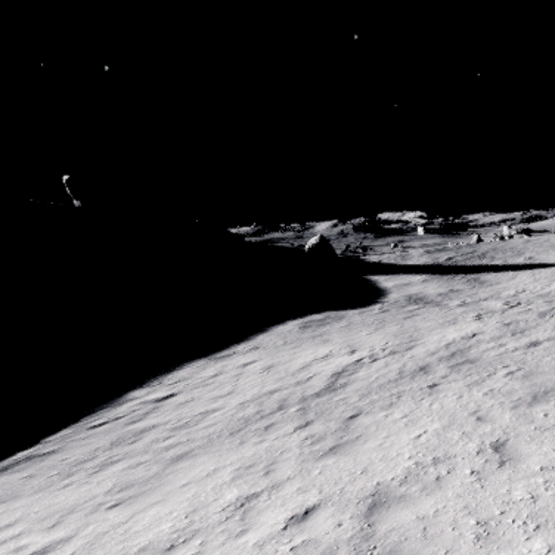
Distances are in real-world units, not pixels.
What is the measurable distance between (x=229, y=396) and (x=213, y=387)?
5.42ft

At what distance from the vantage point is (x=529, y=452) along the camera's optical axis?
6.58 metres

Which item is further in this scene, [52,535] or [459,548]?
[52,535]

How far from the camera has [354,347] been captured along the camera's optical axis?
59.7ft

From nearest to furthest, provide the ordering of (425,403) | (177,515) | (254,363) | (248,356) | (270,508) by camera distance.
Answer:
(270,508) → (177,515) → (425,403) → (254,363) → (248,356)

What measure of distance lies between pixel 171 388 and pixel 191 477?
8.59 meters

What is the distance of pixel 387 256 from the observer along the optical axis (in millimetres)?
58835

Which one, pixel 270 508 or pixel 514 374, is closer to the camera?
pixel 270 508

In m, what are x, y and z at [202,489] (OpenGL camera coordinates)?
(-1.39, -4.08, -8.82)

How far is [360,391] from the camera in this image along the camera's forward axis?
1228 centimetres

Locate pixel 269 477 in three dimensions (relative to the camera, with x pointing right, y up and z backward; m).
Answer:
(-0.13, -3.77, -8.51)

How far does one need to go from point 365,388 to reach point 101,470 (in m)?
6.90

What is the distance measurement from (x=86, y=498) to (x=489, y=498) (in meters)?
8.22

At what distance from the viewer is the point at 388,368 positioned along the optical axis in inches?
548

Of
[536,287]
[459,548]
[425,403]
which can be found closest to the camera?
[459,548]

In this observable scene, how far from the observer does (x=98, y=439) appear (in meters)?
14.1

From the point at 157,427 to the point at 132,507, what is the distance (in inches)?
202

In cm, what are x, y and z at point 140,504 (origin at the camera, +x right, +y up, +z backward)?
(-257, -437, -893)

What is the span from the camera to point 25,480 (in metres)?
12.1

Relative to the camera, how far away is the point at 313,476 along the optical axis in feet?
26.4

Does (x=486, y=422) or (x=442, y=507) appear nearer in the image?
(x=442, y=507)

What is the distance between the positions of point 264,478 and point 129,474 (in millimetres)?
3890

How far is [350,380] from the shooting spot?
1375cm
